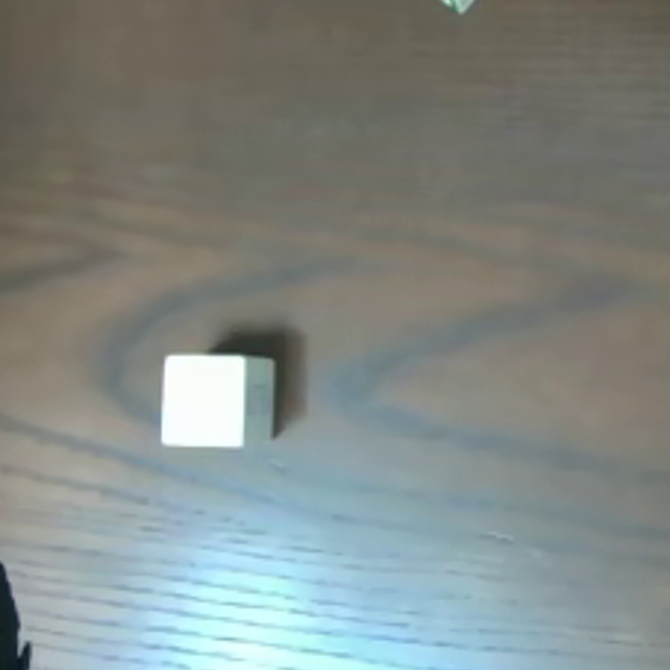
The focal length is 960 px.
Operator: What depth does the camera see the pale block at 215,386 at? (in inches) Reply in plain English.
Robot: The depth of the pale block at 215,386 is 12.6 inches.
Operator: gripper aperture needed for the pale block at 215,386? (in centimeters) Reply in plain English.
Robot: The physical width of the pale block at 215,386 comes out to 3.8 centimeters.
